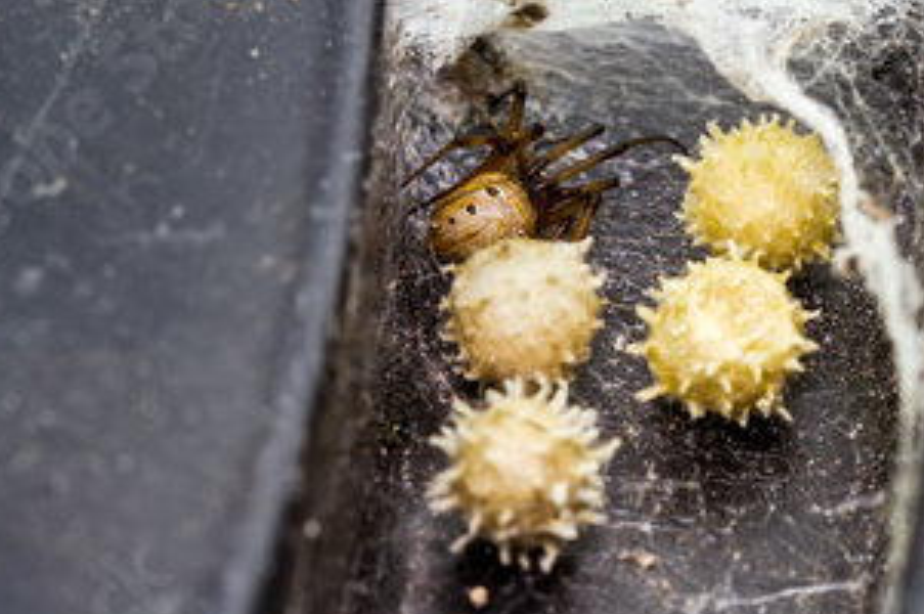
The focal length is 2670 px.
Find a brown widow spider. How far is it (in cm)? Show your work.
Position in the image: (520, 185)
Opposite edges: (428, 228), (673, 139)
Span in pixels = sqrt((673 - 428)**2 + (228 - 139)**2) = 261 px
True span ~ 1.6 cm
Depth = focal length * true span / span in pixels = 2670 * 1.6 / 261 = 16.4 cm
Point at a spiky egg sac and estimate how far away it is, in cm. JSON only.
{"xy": [523, 471], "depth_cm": 14.4}
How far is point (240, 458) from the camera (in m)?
0.136
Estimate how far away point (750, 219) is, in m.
0.158
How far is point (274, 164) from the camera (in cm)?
14.4
